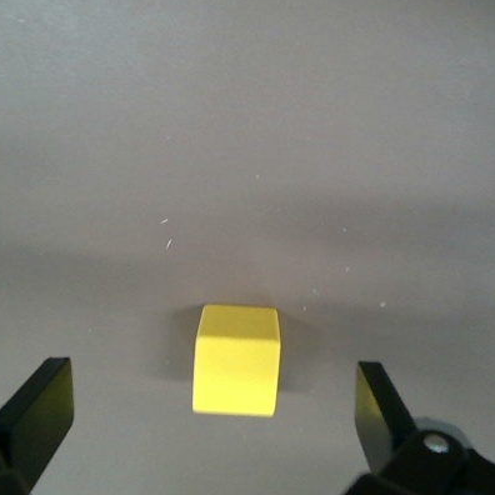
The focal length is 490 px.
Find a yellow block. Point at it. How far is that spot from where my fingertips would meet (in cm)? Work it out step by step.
Where the fingertips would meet: pixel (218, 373), depth ≈ 16.4 cm
Yellow block: pixel (236, 360), depth ≈ 28.0 cm
Ahead = object depth - fingertip depth = 28.0 - 16.4 = 11.6 cm
Right of the fingertips ≈ 0.3 cm
Down from the fingertips ≈ 3.5 cm
Total distance = √(ahead² + right² + down²) = √(11.6² + 0.3² + 3.5²) = 12.1 cm
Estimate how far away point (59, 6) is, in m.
0.290
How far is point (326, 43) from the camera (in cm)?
29.4
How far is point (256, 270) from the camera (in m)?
0.321
